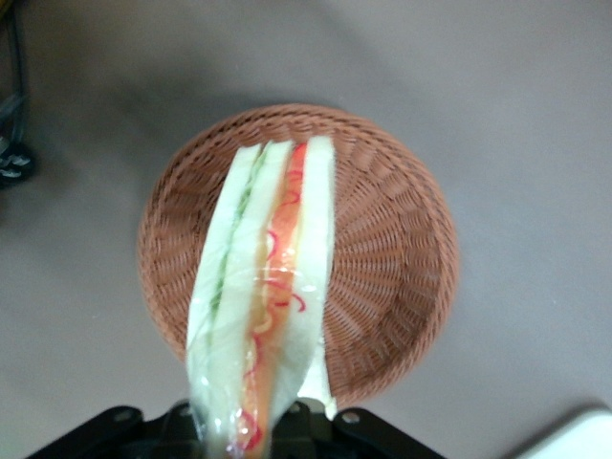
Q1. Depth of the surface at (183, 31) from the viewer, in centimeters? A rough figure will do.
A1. The camera is 35 cm from the surface at (183, 31).

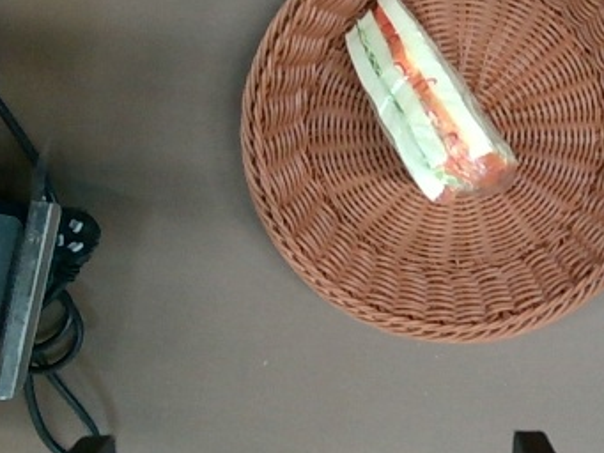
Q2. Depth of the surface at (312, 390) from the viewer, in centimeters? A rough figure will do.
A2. The camera is 59 cm from the surface at (312, 390).

